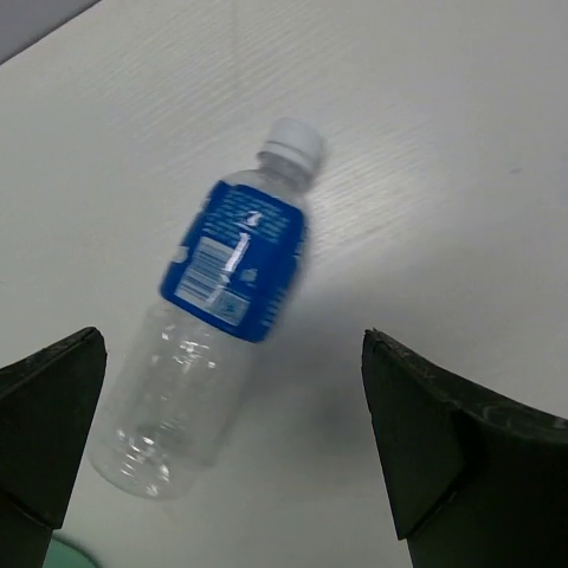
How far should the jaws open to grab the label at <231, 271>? 0.058 meters
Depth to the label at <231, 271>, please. 0.225 meters
